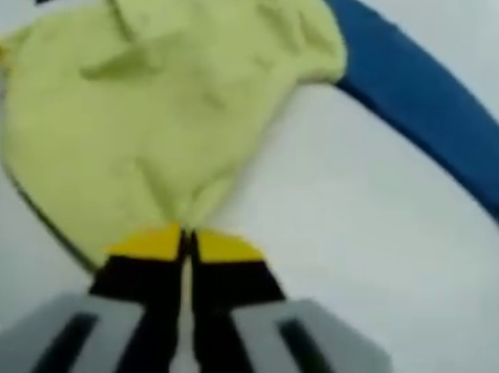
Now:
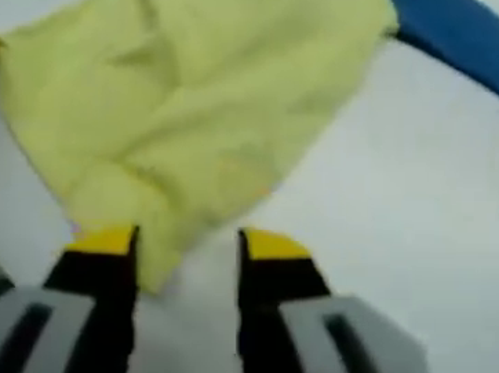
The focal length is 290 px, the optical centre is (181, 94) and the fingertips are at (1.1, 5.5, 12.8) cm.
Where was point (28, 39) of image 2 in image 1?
[11, 44]
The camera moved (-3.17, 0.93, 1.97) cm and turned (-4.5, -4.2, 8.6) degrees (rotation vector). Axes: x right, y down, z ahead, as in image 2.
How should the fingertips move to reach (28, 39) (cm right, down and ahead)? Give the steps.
In image 1: (11, 44)
Lens distortion: too large to triangulate
Depth ~ 25.5 cm
Right of the camera ~ -15.1 cm
Down from the camera ~ -5.5 cm
From the fingertips = (right, down, depth) - fingertips = (-15.1, -5.5, 25.5) - (1.1, 5.5, 12.8) = (-16.2, -11.0, 12.7) cm
Between the fingers? no
